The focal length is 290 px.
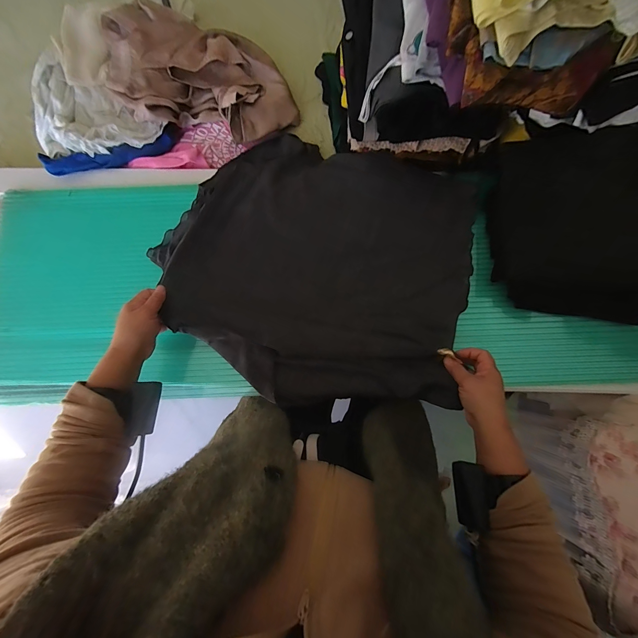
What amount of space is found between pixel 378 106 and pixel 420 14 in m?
0.109

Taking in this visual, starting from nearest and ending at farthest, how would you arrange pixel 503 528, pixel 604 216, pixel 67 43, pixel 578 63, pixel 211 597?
pixel 211 597, pixel 503 528, pixel 578 63, pixel 604 216, pixel 67 43

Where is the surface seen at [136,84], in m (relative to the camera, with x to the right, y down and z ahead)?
(-0.356, -0.457, 0.568)

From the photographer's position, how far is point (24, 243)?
0.546m

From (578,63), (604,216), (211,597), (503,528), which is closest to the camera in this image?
(211,597)

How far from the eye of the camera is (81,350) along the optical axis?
0.547 metres

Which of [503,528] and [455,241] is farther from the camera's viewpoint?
[455,241]

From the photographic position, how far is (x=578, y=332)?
500mm

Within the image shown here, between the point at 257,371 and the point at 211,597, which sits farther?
the point at 257,371

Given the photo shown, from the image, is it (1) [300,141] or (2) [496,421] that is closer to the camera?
(2) [496,421]

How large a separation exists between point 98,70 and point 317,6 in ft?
1.792

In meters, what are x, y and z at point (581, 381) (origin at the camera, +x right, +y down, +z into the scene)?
(0.435, 0.104, 0.483)

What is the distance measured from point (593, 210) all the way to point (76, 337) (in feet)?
2.989

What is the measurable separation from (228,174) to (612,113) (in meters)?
0.625

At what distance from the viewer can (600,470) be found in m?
0.487

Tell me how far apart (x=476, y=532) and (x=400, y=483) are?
13.9cm

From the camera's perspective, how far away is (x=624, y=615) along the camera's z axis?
452mm

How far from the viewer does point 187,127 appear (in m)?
0.627

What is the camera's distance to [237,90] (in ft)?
1.959

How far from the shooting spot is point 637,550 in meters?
0.451

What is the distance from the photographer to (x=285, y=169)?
0.578 metres

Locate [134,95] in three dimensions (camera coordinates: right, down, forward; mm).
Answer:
(-361, -437, 571)

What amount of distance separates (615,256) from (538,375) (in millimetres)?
216
